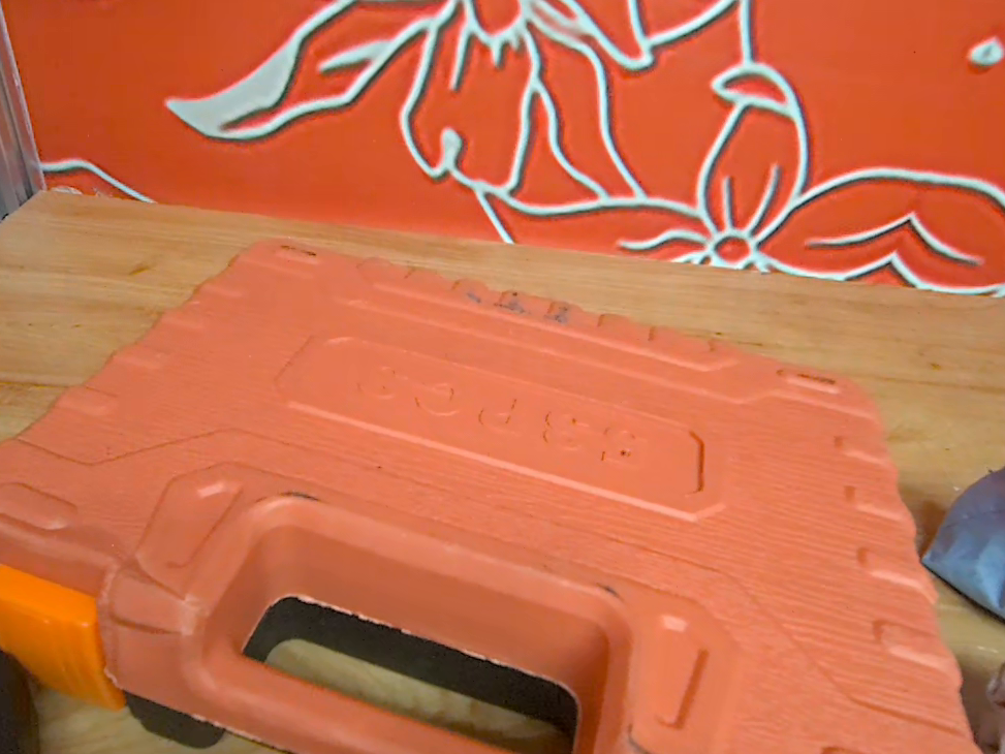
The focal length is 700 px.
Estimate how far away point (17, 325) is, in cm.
34.3
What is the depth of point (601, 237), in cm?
49.3
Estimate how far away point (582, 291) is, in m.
0.42
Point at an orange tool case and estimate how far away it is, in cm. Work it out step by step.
Position in the image: (534, 483)
Opposite edges: (68, 390), (970, 737)
Size in the image = √((970 - 68)² + (737 - 390)²) = 966 px
True size ≈ 25.8 cm
Depth = focal length × true size / size in the image = 700 × 25.8 / 966 = 18.7 cm
